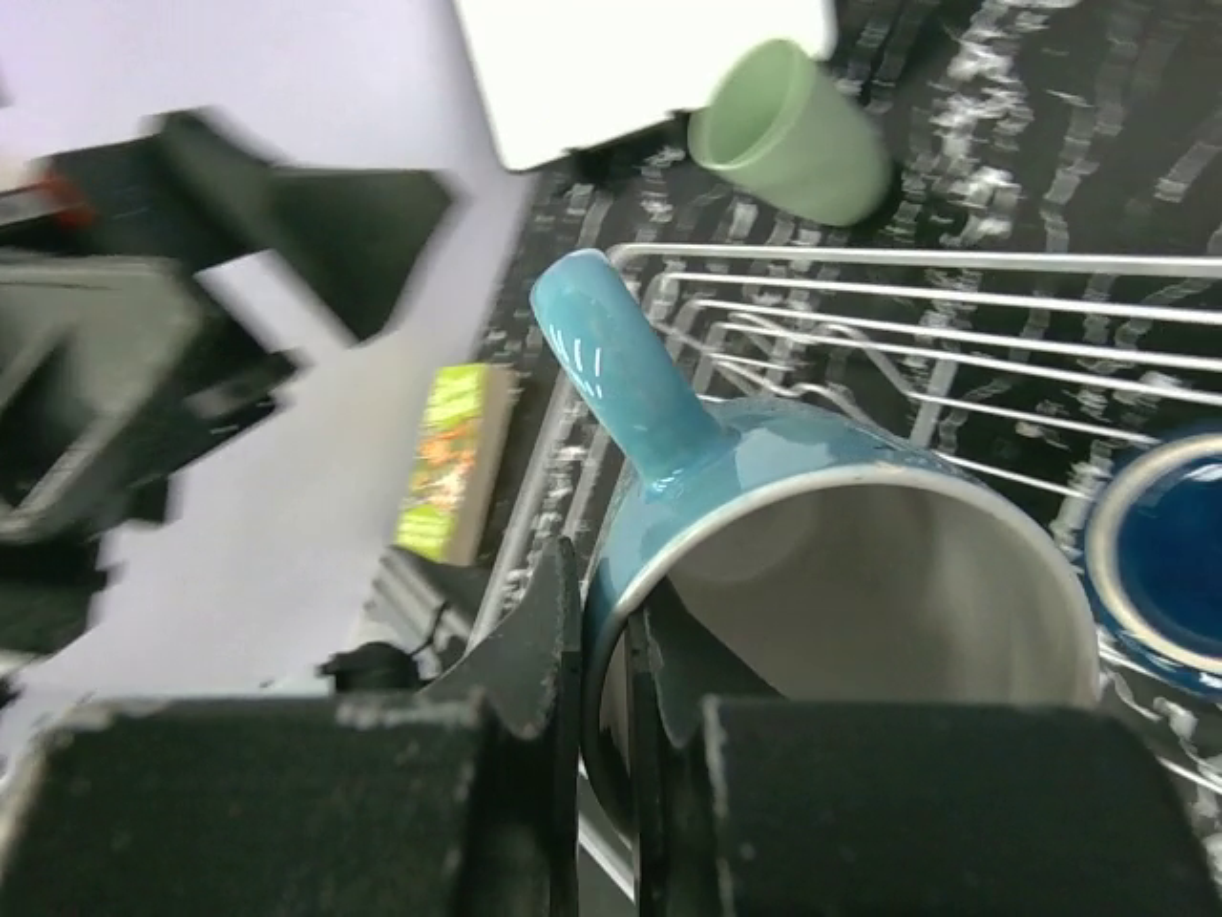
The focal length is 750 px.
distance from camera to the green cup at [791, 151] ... 0.40m.
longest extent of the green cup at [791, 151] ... 0.12m.
